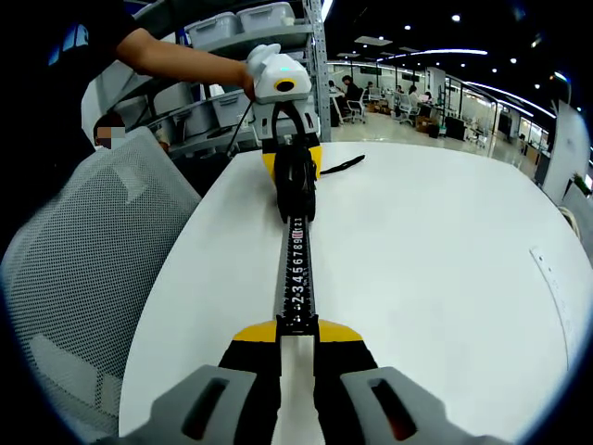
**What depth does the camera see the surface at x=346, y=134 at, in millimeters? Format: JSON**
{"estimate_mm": 3289}

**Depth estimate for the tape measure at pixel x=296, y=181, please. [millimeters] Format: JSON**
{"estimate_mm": 218}

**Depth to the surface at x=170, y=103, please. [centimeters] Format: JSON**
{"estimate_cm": 144.4}

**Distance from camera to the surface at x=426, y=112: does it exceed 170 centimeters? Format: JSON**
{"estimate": true}

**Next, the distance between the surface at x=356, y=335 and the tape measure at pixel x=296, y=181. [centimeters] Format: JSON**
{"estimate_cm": 17.4}

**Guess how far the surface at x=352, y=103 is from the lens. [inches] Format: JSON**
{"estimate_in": 146.3}

